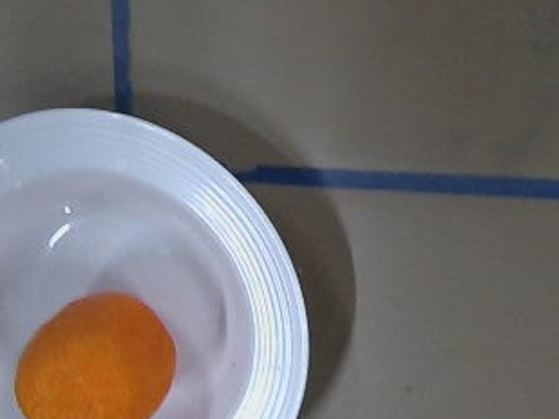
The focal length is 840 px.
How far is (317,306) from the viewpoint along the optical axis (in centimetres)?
43.1

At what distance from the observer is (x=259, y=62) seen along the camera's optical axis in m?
0.409

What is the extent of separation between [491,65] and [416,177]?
0.210ft

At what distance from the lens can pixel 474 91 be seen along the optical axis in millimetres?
380

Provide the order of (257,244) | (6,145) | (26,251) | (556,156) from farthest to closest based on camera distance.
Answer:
(26,251) > (6,145) > (257,244) > (556,156)

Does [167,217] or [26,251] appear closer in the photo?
[167,217]

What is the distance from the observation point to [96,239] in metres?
0.451

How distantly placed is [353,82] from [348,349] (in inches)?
5.36

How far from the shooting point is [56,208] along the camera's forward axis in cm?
44.4

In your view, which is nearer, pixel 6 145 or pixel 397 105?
pixel 397 105

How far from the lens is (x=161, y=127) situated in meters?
0.434

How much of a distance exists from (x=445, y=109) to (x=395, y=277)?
8.8cm

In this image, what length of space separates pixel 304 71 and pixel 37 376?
187 mm

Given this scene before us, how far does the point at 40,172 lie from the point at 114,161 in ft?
0.138

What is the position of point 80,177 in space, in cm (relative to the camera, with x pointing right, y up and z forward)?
(-9.7, 1.6, 42.9)

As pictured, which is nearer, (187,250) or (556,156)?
(556,156)

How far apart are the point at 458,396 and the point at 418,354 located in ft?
0.095

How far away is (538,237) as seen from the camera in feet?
1.270

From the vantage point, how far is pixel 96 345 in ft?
1.322

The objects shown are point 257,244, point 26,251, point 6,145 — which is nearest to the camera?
point 257,244

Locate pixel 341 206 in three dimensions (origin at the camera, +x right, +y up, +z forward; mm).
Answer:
(30, 1, 414)

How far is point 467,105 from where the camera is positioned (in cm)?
38.3

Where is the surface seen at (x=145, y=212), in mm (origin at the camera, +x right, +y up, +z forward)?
(-66, -1, 430)
